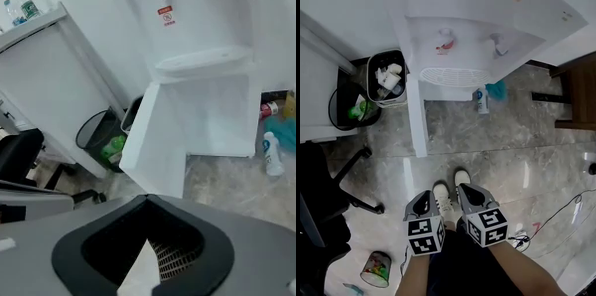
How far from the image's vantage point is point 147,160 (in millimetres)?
319

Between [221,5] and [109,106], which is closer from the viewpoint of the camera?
[221,5]

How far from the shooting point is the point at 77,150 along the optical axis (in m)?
0.67

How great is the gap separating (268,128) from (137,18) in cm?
64.1

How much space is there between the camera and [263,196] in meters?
0.45

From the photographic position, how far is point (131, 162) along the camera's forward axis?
284mm

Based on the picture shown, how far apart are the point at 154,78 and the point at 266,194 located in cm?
54.3

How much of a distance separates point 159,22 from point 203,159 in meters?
0.54

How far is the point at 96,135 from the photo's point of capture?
2.627 ft

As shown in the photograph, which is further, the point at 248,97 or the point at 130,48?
the point at 130,48

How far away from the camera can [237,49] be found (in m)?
0.25

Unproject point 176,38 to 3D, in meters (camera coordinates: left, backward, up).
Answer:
(-0.069, -0.293, 0.259)

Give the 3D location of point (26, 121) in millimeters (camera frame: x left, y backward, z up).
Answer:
(499, -509, 87)

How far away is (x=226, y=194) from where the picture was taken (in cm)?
52.2

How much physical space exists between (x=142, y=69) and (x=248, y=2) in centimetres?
54.8

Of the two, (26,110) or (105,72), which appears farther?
(105,72)

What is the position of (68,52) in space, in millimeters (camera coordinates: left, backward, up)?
(397, -579, 450)

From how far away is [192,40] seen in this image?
0.28 meters

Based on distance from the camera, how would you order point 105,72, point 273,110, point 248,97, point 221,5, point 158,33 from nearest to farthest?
point 221,5
point 158,33
point 248,97
point 273,110
point 105,72

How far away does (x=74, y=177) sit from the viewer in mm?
945

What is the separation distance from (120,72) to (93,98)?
212 mm

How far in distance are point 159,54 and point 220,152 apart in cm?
44.7

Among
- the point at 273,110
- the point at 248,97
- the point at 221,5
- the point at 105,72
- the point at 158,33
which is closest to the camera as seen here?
the point at 221,5
